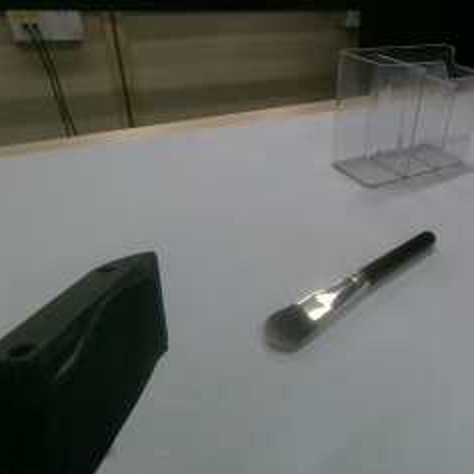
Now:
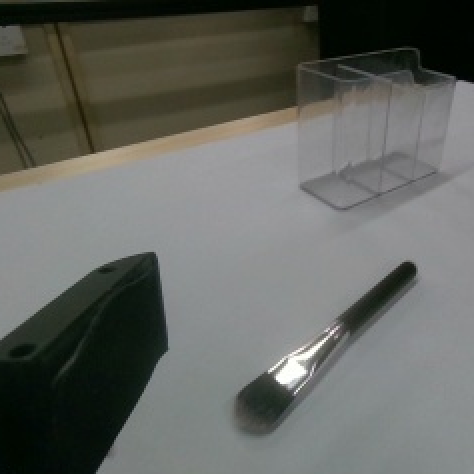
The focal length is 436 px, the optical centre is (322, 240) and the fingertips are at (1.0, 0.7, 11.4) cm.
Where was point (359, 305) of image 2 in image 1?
[380, 260]
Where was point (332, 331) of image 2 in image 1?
[355, 278]
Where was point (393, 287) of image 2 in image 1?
[412, 251]
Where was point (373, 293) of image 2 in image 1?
[394, 253]
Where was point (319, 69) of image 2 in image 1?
[359, 54]
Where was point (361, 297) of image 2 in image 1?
[383, 254]
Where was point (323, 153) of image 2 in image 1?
[356, 138]
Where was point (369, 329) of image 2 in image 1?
[387, 283]
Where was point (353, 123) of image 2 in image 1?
[386, 112]
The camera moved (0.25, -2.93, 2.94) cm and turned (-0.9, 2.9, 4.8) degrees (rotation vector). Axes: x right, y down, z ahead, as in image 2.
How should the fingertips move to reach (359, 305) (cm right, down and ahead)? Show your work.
Match in image 1: (380, 260)
Lens distortion: small
Without the rotation = (380, 260) rotated by (0.9, -2.9, -4.8) degrees = (359, 249)
Shift in y = 249 - 305 = -56 px
Pixels from centre = 249 - 240 = 9 px
Depth = (focal length · move down - pixels from centre · move ahead) / shift = (436 · (-2.93) - 9 · 2.94) / (-56) = (-1277.48 - 26.46) / (-56) = -1303.94 / (-56) = 23.3 cm
Right of the camera = (x - centre x) · depth / focal length = (359 - 322) · 23.3 / 436 = 2.0 cm
Down from the camera = (y - centre y) · depth / focal length = (305 - 240) · 23.3 / 436 = 3.5 cm
Offset = (right, down, depth) - fingertips = (2.0, 3.5, 23.3) - (1.0, 0.7, 11.4) = (1.0, 2.8, 11.9) cm
Is that point where the fingertips would close? no
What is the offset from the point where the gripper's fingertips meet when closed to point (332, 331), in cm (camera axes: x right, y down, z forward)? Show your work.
Match in image 1: (355, 278)
Lens distortion: small
Without the rotation = (355, 278) rotated by (0.9, -2.9, -4.8) degrees = (336, 269)
Shift in y = 269 - 331 = -62 px
Pixels from centre = 269 - 240 = 29 px
Depth = (focal length · move down - pixels from centre · move ahead) / shift = (436 · (-2.93) - 29 · 2.94) / (-62) = (-1277.48 - 85.26) / (-62) = -1362.74 / (-62) = 22.0 cm
Right of the camera = (x - centre x) · depth / focal length = (332 - 322) · 22.0 / 436 = 0.5 cm
Down from the camera = (y - centre y) · depth / focal length = (331 - 240) · 22.0 / 436 = 4.6 cm
Offset = (right, down, depth) - fingertips = (0.5, 4.6, 22.0) - (1.0, 0.7, 11.4) = (-0.5, 3.9, 10.6) cm
Is that point where the fingertips would close? no
